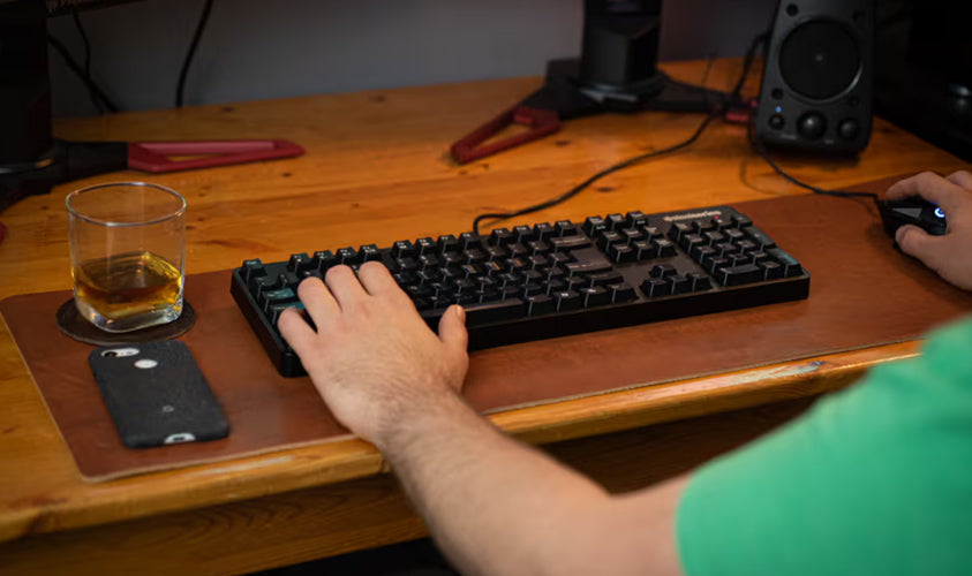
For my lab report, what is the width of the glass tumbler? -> I'd put it at 7.8 cm.
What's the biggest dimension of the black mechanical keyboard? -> around 40.3 cm
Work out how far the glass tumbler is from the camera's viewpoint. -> Roughly 108.8 cm from the viewpoint.
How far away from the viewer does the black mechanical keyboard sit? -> I'd say 114.5 cm.
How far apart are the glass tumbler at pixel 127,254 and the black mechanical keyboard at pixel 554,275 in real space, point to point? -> roughly 29.7 cm
